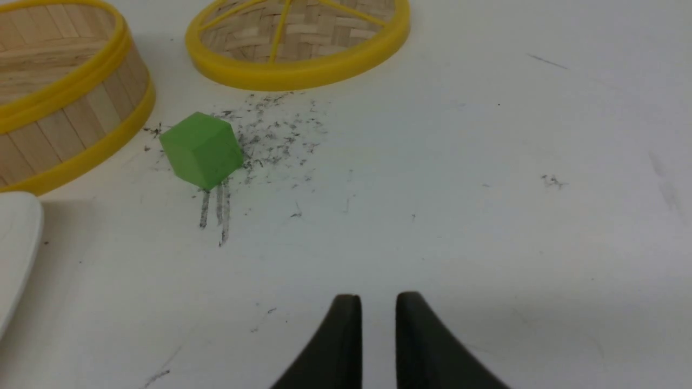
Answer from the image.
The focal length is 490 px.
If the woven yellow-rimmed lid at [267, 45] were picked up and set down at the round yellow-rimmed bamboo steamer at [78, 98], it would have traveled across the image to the left.
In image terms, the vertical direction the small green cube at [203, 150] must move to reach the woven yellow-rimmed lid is up.
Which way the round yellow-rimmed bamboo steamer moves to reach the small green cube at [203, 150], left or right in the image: right.
